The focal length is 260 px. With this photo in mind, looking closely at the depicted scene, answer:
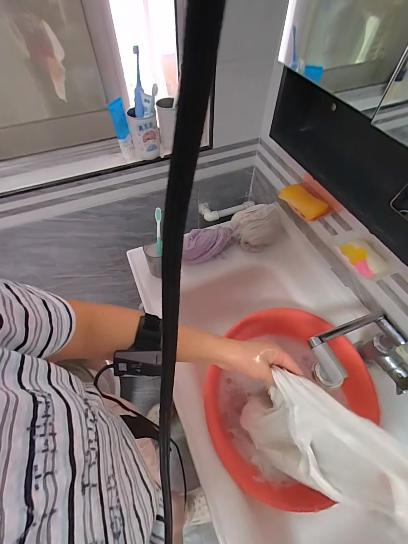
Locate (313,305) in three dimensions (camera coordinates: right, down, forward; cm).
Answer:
(30.1, 9.2, 71.6)

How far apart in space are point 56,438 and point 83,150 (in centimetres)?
85.8

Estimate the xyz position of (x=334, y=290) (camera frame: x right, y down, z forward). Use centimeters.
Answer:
(35.6, 5.0, 71.1)

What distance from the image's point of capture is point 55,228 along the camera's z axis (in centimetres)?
84.7

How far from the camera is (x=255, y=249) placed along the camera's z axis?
0.80 m

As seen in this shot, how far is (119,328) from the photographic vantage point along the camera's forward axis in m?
0.38

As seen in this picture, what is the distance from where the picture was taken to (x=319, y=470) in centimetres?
33.7

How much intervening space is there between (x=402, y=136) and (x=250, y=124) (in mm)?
931

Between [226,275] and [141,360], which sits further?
[226,275]

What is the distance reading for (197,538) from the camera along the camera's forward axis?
104.3 cm

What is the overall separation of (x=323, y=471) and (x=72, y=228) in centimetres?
89.5

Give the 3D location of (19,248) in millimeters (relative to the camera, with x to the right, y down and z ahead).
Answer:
(-580, -74, 815)

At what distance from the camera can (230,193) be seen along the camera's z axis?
1.09 m

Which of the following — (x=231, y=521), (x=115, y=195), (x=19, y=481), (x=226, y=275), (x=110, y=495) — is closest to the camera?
(x=19, y=481)

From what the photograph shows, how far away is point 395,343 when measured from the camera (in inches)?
18.65

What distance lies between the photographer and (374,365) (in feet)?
1.93

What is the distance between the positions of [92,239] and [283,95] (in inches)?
28.79

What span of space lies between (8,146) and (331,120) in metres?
1.13

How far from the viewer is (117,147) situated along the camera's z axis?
0.84m

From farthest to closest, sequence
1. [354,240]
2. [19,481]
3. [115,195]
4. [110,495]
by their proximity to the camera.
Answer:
[115,195], [354,240], [110,495], [19,481]

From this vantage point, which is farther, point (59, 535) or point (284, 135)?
point (284, 135)

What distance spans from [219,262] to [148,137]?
42.3 centimetres

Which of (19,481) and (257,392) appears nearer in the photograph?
(19,481)
